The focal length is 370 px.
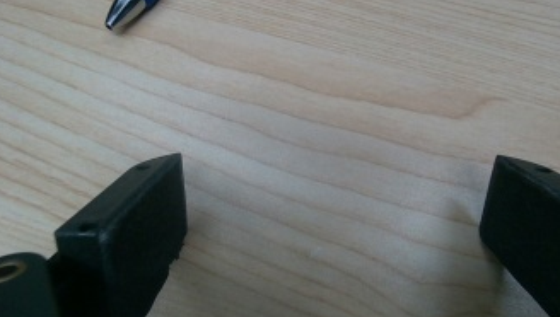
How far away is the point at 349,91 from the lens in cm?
12.2

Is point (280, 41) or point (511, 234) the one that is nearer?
point (511, 234)

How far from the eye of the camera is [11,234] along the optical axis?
0.10m

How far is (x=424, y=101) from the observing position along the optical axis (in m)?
0.12

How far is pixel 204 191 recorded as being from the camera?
10.8 centimetres

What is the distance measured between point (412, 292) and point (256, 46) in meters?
0.09

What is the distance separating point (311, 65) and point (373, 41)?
0.03 metres

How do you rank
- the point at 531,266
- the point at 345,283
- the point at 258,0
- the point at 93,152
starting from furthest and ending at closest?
the point at 258,0 → the point at 93,152 → the point at 345,283 → the point at 531,266

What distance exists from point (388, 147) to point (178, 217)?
2.50 inches

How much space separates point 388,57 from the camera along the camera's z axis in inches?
5.05

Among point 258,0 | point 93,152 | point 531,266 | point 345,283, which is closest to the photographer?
point 531,266

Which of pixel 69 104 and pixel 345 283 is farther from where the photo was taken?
pixel 69 104

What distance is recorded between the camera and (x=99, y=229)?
6.2cm

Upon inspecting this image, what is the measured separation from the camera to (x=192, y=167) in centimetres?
11.2

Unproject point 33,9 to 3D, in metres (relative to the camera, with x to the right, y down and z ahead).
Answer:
(-0.095, -0.058, 0.147)

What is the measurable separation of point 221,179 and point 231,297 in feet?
0.11

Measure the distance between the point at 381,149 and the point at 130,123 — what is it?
7.9 cm

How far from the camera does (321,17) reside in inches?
5.45

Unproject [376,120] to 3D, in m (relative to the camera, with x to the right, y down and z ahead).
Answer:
(0.031, -0.012, 0.116)

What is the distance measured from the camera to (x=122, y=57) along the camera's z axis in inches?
5.25

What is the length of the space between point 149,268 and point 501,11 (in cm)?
14.8

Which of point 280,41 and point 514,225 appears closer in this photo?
point 514,225

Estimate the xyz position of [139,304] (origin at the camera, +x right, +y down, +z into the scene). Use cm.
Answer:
(-2.6, 2.8, 7.1)
